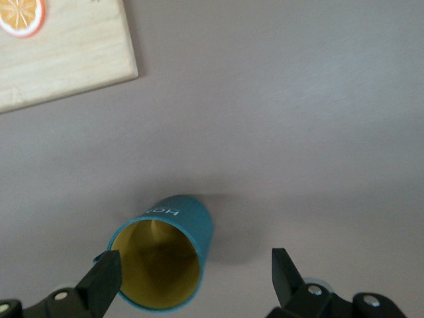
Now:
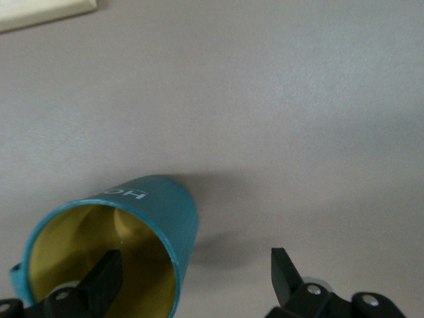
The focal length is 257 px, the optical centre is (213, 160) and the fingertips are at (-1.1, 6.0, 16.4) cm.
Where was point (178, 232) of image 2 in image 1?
[201, 236]
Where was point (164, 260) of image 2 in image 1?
[190, 257]
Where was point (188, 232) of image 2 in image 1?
[207, 235]
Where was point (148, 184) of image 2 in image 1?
[178, 204]
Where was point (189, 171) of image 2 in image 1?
[206, 191]
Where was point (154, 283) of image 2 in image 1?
[183, 273]
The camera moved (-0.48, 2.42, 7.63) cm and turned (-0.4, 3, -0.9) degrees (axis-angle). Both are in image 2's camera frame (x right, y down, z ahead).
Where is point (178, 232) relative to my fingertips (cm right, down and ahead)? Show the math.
In image 1: (201, 236)
Lens distortion: small
Without the rotation = (201, 236) rotated by (0.4, -3, 0.9) degrees = (186, 234)
Parallax in x = 186 - 178 = 8 px, too small to triangulate
Estimated depth ≈ 13.8 cm
Right of the camera = (x - centre x) · depth / focal length = (178 - 213) · 13.8 / 257 = -1.9 cm
Down from the camera = (y - centre y) · depth / focal length = (232 - 160) · 13.8 / 257 = 3.9 cm
From the fingertips = (right, down, depth) - fingertips = (-1.9, 3.9, 13.8) - (-1.1, 6.0, 16.4) = (-0.8, -2.1, -2.6) cm
Between the fingers? no
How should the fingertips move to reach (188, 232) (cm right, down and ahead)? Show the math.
In image 1: (207, 235)
Lens distortion: small
Without the rotation = (207, 235) rotated by (0.4, -3, 0.9) degrees = (192, 233)
Parallax in x = 192 - 188 = 4 px, too small to triangulate
Estimated depth ≈ 16.1 cm
Right of the camera = (x - centre x) · depth / focal length = (188 - 213) · 16.1 / 257 = -1.6 cm
Down from the camera = (y - centre y) · depth / focal length = (232 - 160) · 16.1 / 257 = 4.5 cm
From the fingertips = (right, down, depth) - fingertips = (-1.6, 4.5, 16.1) - (-1.1, 6.0, 16.4) = (-0.5, -1.5, -0.3) cm
Between the fingers? maybe
